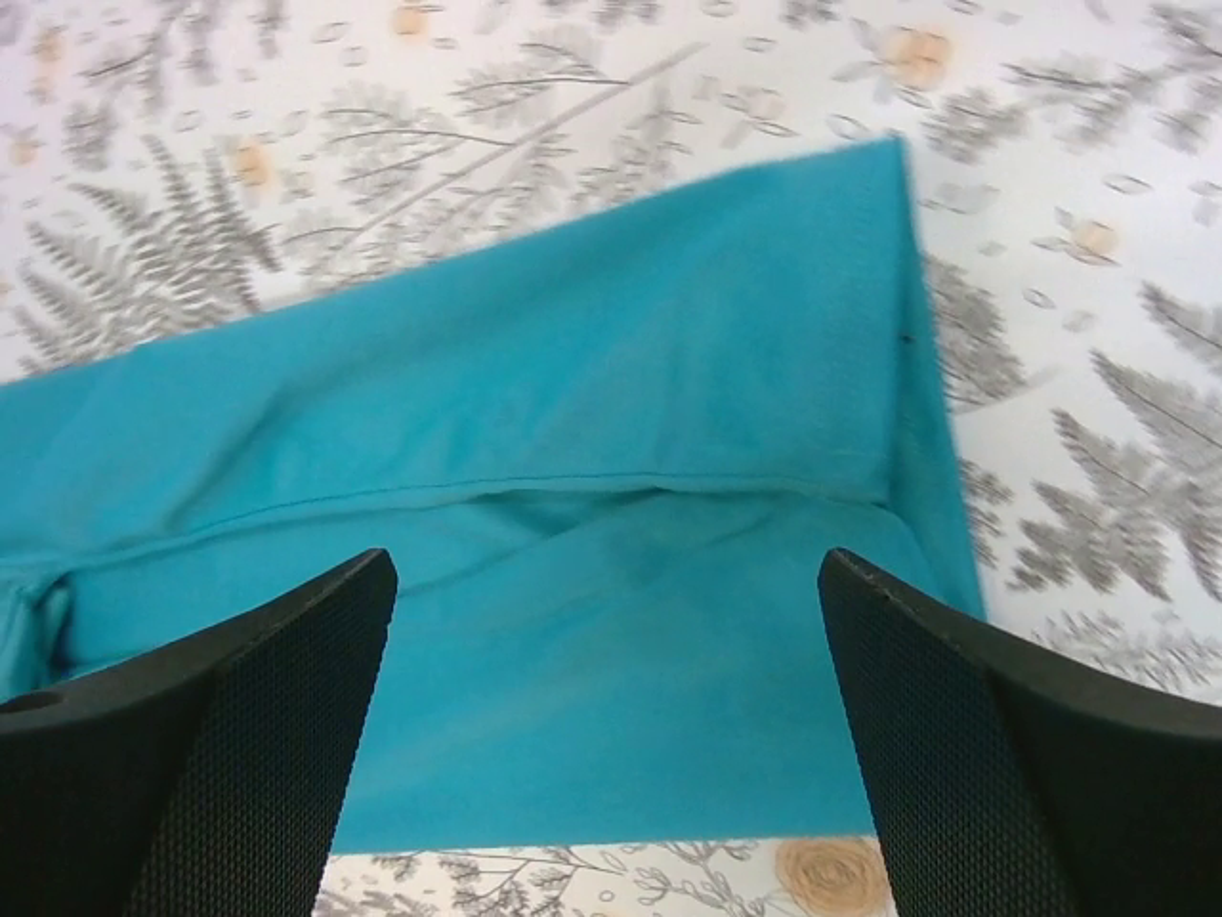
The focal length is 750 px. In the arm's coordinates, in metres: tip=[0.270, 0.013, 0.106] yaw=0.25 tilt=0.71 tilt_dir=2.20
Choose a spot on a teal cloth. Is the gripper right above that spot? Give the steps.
Teal cloth: at (608, 428)
Spot straight below the gripper: (683, 480)
Offset right in the image ≈ -0.023 m
Offset up in the image ≈ 0.013 m
Image right, in the arm's axes = (cos(yaw), sin(yaw)) = (cos(0.25), sin(0.25)) = (0.969, 0.247)
Image up, in the arm's axes = (-sin(yaw), cos(yaw)) = (-0.247, 0.969)
Move = offset right · image right + offset up · image up = -0.023 · (0.969, 0.247) + 0.013 · (-0.247, 0.969) = (-0.025, 0.007) m
Goal = tip + move = (0.270, 0.013) + (-0.025, 0.007) = (0.245, 0.020) m
Length of the move = √((-0.025)² + 0.007²) = 0.026 m
Lined up (within 0.02 m)? 0.026 ≥ 0.02, so no
